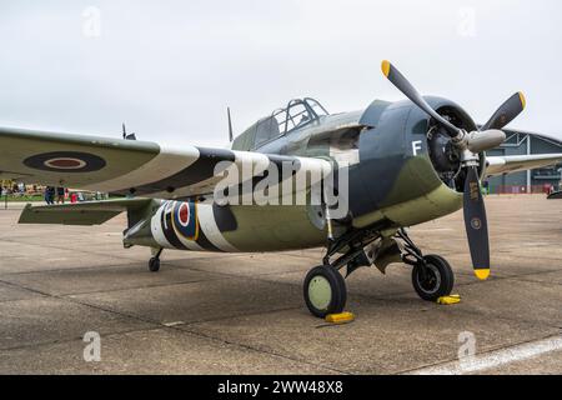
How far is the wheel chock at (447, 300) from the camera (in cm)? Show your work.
Edge pixels: (437, 301), (460, 298)
Real size ~ 28.1 cm
Size in the image = sqrt((460 - 437)**2 + (301 - 298)**2) = 23 px
Focal length ~ 590 px
Distance from the camera = focal length * real size / size in the image = 590 * 28.1 / 23 = 720.8 cm
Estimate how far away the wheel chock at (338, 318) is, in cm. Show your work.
Edge pixels: (325, 321), (354, 315)
Real size ~ 30.0 cm
Size in the image = sqrt((354 - 325)**2 + (321 - 315)**2) = 30 px
Distance from the camera = focal length * real size / size in the image = 590 * 30.0 / 30 = 590.0 cm
